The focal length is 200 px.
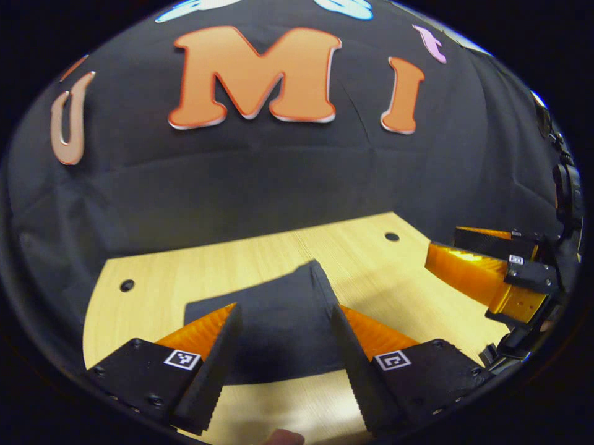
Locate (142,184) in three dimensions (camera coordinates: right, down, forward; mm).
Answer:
(-345, -100, 336)

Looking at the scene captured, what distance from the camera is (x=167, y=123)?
281 mm

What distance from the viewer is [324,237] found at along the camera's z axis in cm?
60.0

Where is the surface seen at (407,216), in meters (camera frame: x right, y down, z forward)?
(0.488, -0.034, 0.778)

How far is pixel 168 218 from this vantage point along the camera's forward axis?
41.5cm

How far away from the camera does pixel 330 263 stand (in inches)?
20.11

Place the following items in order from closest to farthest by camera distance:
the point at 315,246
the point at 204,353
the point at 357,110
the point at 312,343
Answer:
the point at 204,353, the point at 312,343, the point at 357,110, the point at 315,246

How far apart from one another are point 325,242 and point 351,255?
9.0cm

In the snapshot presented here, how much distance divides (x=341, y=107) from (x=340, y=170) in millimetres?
197

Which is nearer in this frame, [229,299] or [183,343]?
[183,343]

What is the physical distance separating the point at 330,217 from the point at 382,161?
0.873 ft

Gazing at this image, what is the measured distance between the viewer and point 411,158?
1.887ft

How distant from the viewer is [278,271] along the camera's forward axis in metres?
0.46

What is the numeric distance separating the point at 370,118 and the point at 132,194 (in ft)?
2.08

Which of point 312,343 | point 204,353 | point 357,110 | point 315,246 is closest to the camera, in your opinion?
point 204,353

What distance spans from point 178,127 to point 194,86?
10.0cm

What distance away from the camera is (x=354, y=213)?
2.182 feet

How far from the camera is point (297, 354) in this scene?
0.884ft

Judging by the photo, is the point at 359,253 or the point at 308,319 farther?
the point at 359,253

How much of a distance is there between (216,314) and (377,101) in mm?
583

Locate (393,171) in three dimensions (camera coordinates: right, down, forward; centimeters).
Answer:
(32.4, -19.4, 59.0)

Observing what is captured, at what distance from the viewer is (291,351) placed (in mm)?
273

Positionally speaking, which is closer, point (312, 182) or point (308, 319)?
point (308, 319)
